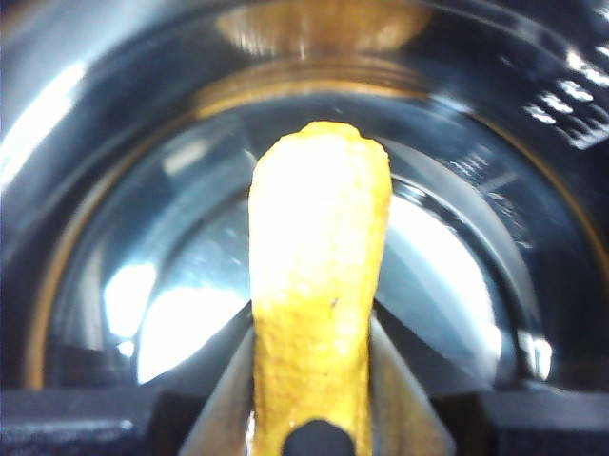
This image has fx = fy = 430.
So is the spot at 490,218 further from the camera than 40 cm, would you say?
Nope.
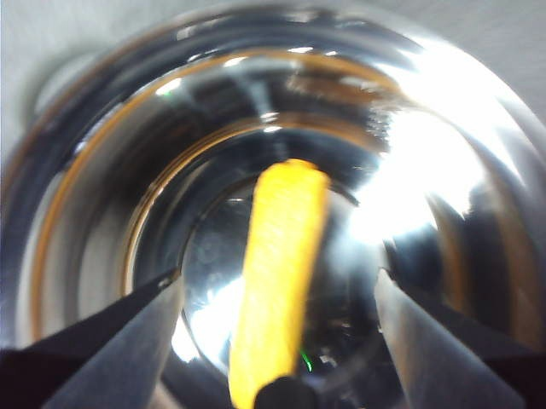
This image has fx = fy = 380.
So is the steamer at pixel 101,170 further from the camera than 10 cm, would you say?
Yep.
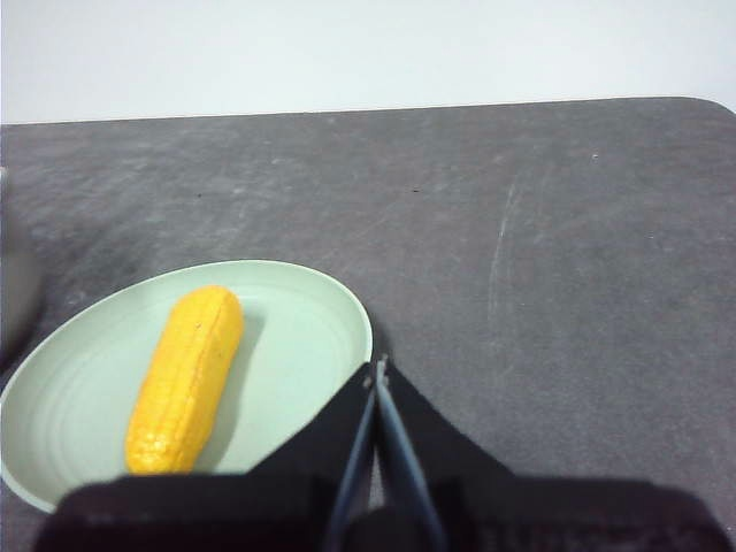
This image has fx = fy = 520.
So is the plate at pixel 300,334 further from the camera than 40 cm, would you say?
Nope.
